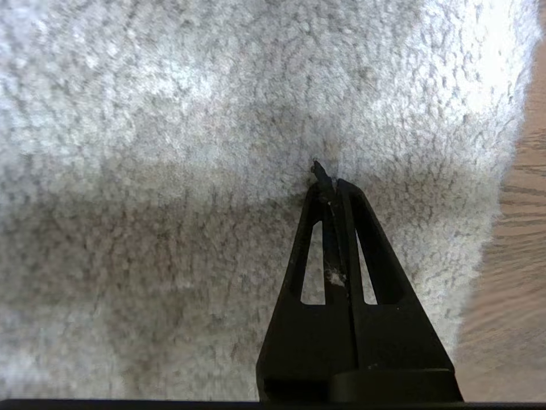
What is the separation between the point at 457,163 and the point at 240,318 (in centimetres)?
12.1

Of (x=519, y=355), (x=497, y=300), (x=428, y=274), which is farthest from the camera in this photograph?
(x=519, y=355)

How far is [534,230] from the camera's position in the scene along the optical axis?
0.213 metres

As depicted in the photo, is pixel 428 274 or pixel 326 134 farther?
pixel 428 274

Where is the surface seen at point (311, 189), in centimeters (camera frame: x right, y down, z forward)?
(1.4, -0.6, 13.7)

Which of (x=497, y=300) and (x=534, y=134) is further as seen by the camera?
(x=497, y=300)

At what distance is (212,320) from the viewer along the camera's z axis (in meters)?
0.148

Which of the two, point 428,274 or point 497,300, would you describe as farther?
point 497,300

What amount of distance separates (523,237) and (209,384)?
194 millimetres

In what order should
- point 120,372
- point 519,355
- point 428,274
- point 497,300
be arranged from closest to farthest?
1. point 120,372
2. point 428,274
3. point 497,300
4. point 519,355

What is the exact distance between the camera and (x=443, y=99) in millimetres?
154

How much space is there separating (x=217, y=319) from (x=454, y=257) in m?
0.123

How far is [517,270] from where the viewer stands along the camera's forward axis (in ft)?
0.707

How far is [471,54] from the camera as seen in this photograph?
15.5 cm

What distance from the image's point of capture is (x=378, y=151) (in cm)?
15.1

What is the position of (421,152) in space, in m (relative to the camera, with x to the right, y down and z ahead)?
(0.065, -0.023, 0.158)

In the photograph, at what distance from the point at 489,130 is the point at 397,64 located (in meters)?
0.064

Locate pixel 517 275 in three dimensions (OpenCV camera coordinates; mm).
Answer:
(152, 44, 217)

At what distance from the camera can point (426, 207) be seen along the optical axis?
0.551 ft

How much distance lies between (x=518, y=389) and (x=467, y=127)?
21.3 cm

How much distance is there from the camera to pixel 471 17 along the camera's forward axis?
151 mm

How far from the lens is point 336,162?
0.146 m
